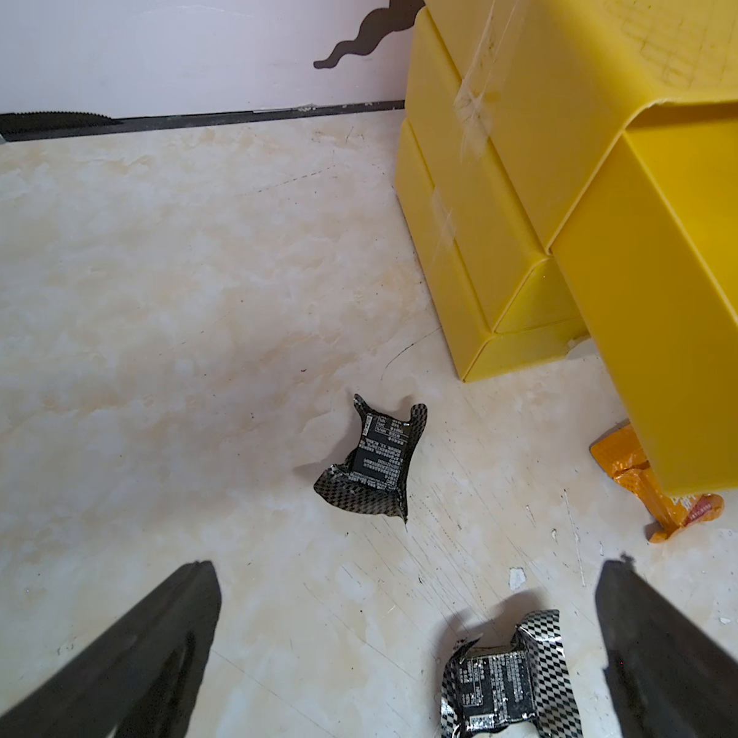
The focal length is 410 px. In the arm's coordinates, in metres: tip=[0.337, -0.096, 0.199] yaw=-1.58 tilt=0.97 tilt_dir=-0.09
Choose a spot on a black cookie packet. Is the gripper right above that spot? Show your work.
Black cookie packet: at (362, 485)
Spot straight below the gripper: (363, 591)
Gap right in the image ≈ -0.004 m
Gap up in the image ≈ 0.057 m
Image right, in the arm's axes = (cos(yaw), sin(yaw)) = (cos(-1.58), sin(-1.58)) = (-0.009, -1.000)
Image up, in the arm's axes = (-sin(yaw), cos(yaw)) = (1.000, -0.009)
Move = gap right × image right + gap up × image up = -0.004 × (-0.009, -1.000) + 0.057 × (1.000, -0.009) = (0.057, 0.003) m
New position = tip + move = (0.337, -0.096) + (0.057, 0.003) = (0.394, -0.093) m
Length of the move = √(0.057² + 0.003²) = 0.057 m
Lined up (within 0.02 m)? 0.057 ≥ 0.02, so no
